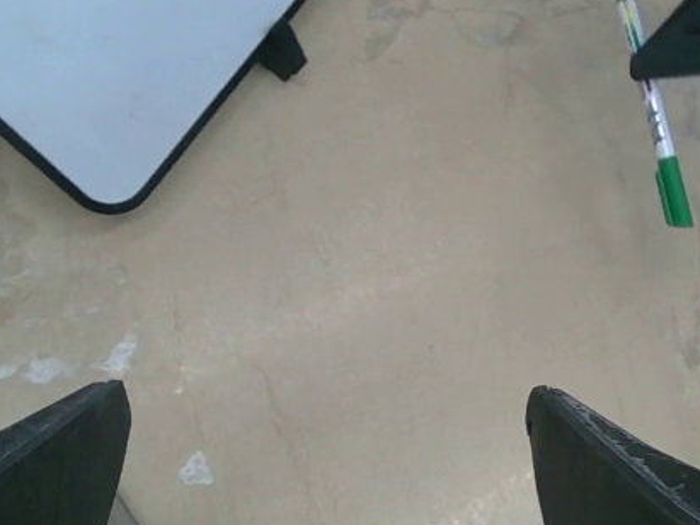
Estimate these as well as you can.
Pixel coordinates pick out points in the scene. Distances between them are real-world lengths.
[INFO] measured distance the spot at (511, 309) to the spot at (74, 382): 253 mm
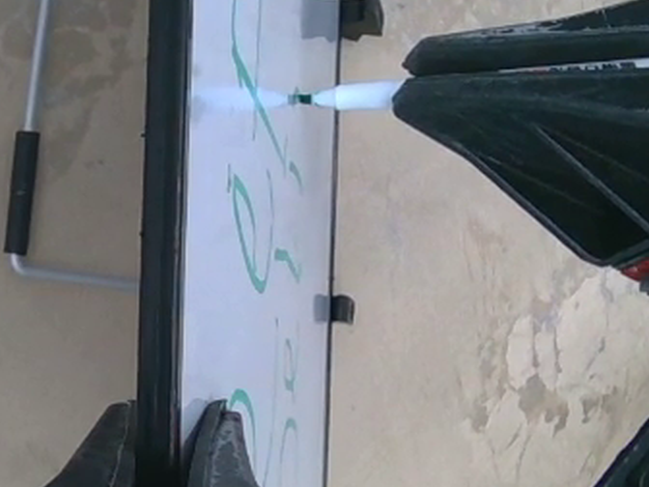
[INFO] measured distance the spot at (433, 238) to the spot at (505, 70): 252 mm
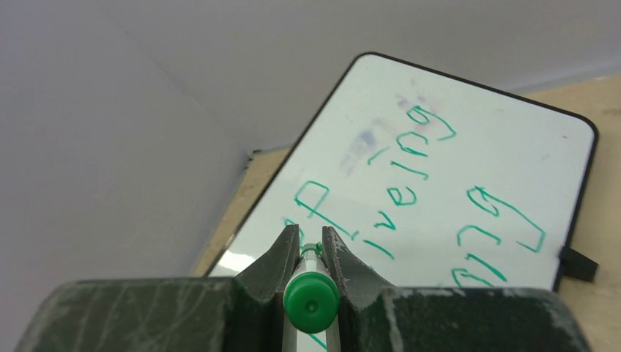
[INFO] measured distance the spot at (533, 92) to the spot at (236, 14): 502 mm
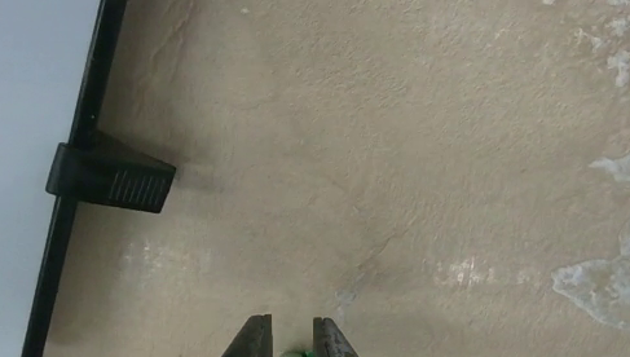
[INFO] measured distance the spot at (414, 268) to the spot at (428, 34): 71 mm
